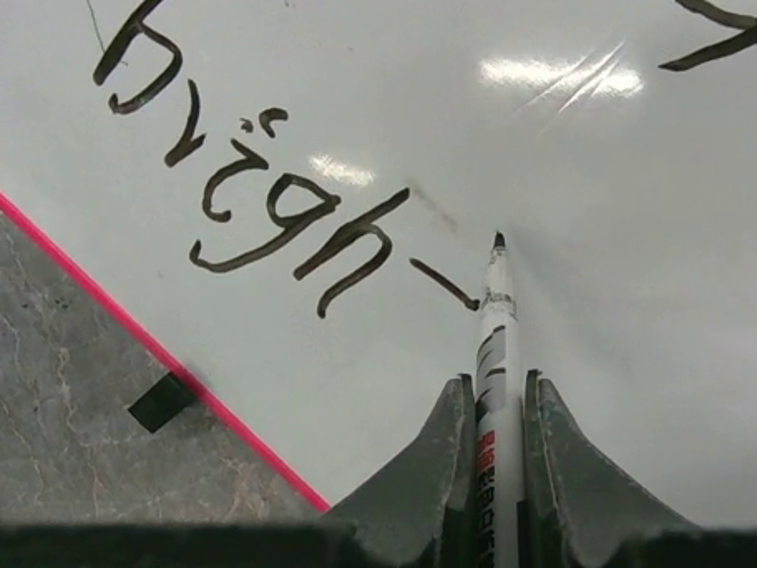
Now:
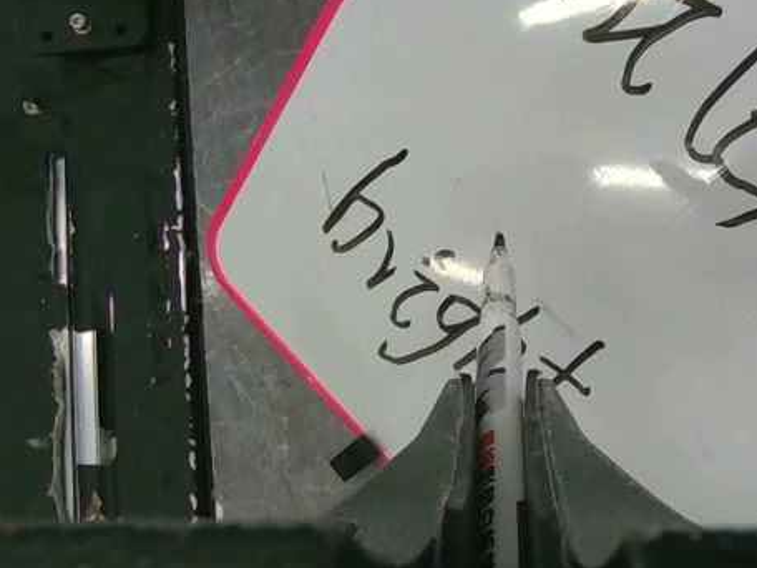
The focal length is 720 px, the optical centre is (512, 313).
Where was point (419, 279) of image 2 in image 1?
[239, 152]
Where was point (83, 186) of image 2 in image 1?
out of view
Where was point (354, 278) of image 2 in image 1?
[147, 151]
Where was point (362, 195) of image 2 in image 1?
[147, 25]
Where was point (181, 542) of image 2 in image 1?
on the gripper
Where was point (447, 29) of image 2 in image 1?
out of view
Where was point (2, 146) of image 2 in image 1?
out of view
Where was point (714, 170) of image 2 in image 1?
out of view
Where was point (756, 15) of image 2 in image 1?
out of view
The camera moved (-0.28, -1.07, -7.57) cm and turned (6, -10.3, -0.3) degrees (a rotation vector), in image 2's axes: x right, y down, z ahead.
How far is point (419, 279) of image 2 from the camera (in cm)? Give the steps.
In image 1: (239, 152)
Lens distortion: small
Without the rotation = (239, 152) rotated by (-6, 10.3, 0.3) degrees = (383, 235)
Disparity in y = 235 - 279 = -44 px
Pixels from centre = 235 - 313 = -78 px
Depth = (focal length * move down - pixels from centre * move ahead) / disparity = (720 * (-1.07) - (-78) * (-7.57)) / (-44) = (-770.4 - 590.46) / (-44) = -1360.86 / (-44) = 30.9 cm
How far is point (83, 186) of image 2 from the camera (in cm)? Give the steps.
In image 1: out of view, so can't triangulate
Depth ≈ 38.7 cm
